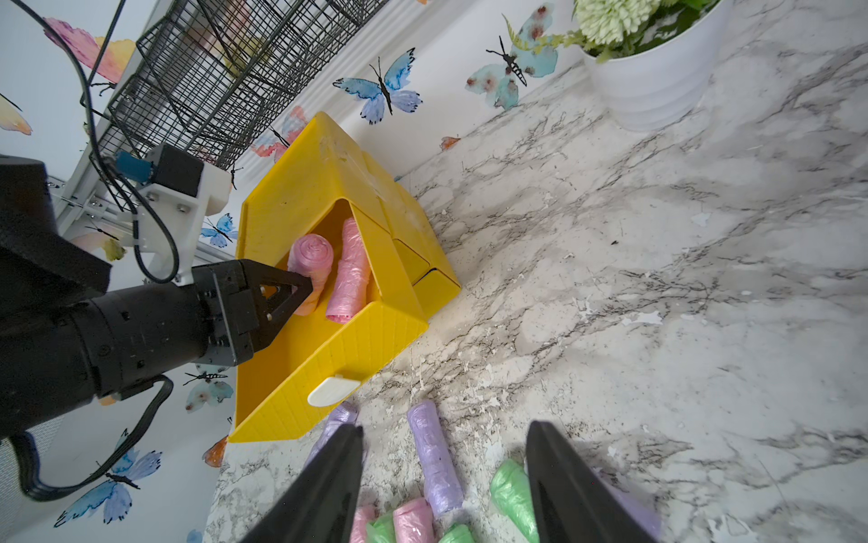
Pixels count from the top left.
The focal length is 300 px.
Would sliding the purple roll at (444, 492) a little leftward in the image bring it nearer to the pink roll at (312, 253)?
yes
Printed on a clear overhead transparency and flipped over, which side of the purple roll at (444, 492) would the pink roll at (312, 253) show up on, right or left?
right
